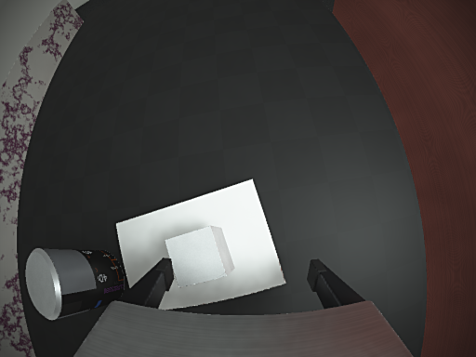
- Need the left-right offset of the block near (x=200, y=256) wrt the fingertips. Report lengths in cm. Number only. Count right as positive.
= -3.2
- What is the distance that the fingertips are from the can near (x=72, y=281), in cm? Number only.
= 16.1
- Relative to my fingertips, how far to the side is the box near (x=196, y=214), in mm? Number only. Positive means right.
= -43
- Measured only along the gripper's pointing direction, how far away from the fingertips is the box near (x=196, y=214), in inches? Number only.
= 2.4
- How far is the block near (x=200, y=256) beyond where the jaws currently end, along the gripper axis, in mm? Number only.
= 5
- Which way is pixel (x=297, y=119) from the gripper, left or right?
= right
